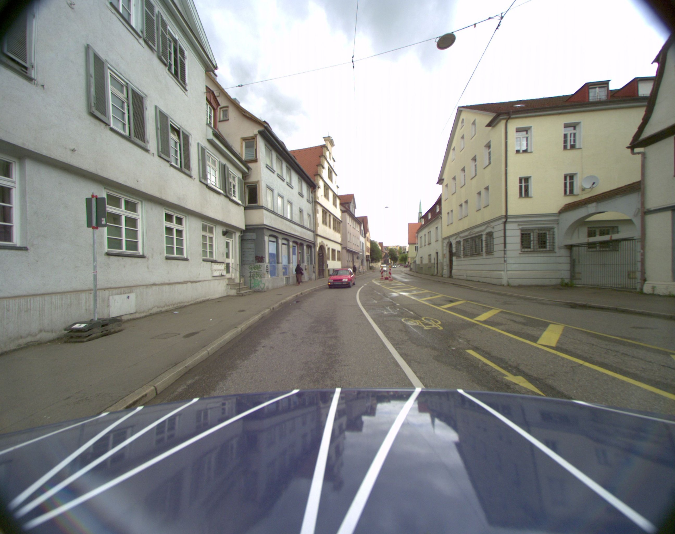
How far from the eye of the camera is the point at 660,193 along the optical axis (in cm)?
973

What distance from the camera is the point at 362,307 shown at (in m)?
9.80

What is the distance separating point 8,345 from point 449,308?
11.0 meters

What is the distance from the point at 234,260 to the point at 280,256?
3561mm

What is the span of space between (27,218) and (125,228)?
7.58 ft

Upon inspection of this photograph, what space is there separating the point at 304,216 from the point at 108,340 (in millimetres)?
17148

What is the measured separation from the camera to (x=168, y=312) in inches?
305

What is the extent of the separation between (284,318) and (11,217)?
6.13m

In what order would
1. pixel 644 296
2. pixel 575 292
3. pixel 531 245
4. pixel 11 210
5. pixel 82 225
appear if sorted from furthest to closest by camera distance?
pixel 531 245, pixel 575 292, pixel 644 296, pixel 82 225, pixel 11 210

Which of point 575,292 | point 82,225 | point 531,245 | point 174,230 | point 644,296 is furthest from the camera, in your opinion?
point 531,245

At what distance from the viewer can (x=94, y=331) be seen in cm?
482

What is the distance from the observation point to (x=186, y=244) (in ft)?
29.5

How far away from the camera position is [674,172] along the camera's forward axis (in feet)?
30.6

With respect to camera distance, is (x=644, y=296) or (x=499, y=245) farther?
(x=499, y=245)

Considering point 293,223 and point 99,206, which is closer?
point 99,206

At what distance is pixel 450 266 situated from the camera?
85.1 ft

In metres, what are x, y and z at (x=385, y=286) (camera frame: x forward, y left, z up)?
(18.57, -3.68, -1.32)

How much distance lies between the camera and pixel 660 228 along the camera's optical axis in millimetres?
9745

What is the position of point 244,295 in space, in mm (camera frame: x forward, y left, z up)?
(11927, 4738, -1278)

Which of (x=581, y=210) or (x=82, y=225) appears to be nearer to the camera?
(x=82, y=225)

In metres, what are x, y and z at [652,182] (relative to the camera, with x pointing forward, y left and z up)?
(10.00, -13.26, 3.68)

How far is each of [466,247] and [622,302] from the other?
12.2m

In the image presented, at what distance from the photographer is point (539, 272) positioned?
15.1m
